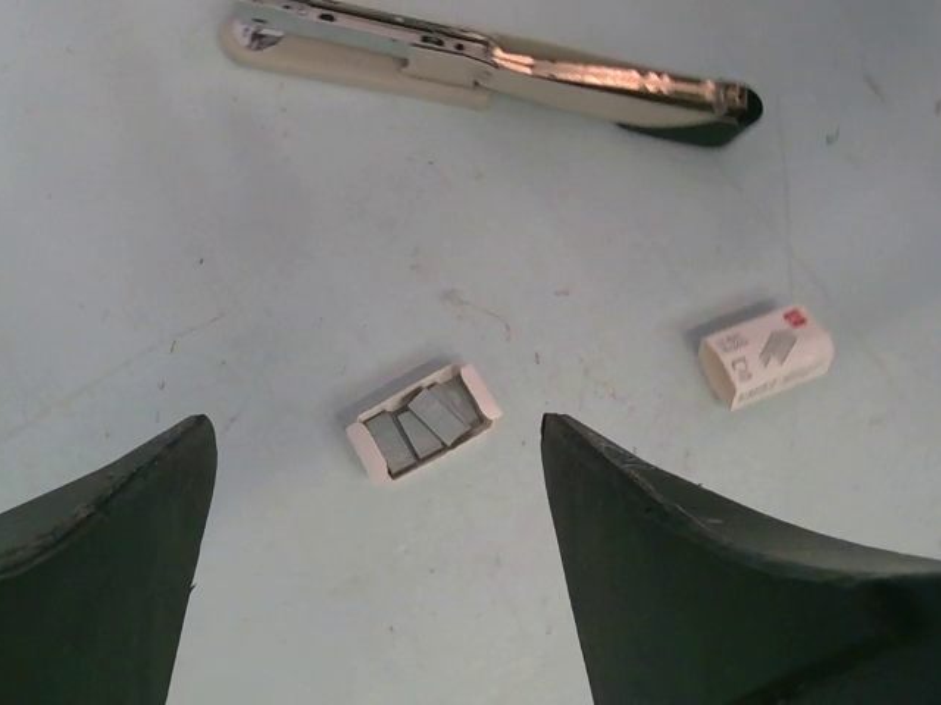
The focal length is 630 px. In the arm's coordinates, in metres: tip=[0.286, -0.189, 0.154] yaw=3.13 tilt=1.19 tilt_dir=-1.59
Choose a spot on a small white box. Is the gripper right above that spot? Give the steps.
Small white box: at (763, 356)
Where the gripper would land: (373, 489)
Gap right in the picture ≈ 0.181 m
Gap up in the picture ≈ 0.059 m
Picture right, in the arm's axes = (cos(yaw), sin(yaw)) = (cos(3.13), sin(3.13)) = (-1.000, 0.012)
Picture up, in the arm's axes = (-sin(yaw), cos(yaw)) = (-0.012, -1.000)
Move = gap right · picture right + gap up · picture up = 0.181 · (-1.000, 0.012) + 0.059 · (-0.012, -1.000) = (-0.182, -0.057) m
Target = tip + move = (0.286, -0.189) + (-0.182, -0.057) = (0.104, -0.246) m
Distance to move = √((-0.182)² + (-0.057)²) = 0.191 m
Lined up (within 0.02 m)? 0.191 ≥ 0.02, so no
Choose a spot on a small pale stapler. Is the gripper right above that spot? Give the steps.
Small pale stapler: at (327, 40)
Where the gripper would land: (373, 489)
Gap right in the picture ≈ -0.026 m
Gap up in the picture ≈ 0.235 m
Picture right, in the arm's axes = (cos(yaw), sin(yaw)) = (cos(3.13), sin(3.13)) = (-1.000, 0.012)
Picture up, in the arm's axes = (-sin(yaw), cos(yaw)) = (-0.012, -1.000)
Move = gap right · picture right + gap up · picture up = -0.026 · (-1.000, 0.012) + 0.235 · (-0.012, -1.000) = (0.023, -0.235) m
Target = tip + move = (0.286, -0.189) + (0.023, -0.235) = (0.309, -0.424) m
Distance to move = √(0.023² + (-0.235)²) = 0.236 m
Lined up (within 0.02 m)? 0.236 ≥ 0.02, so no
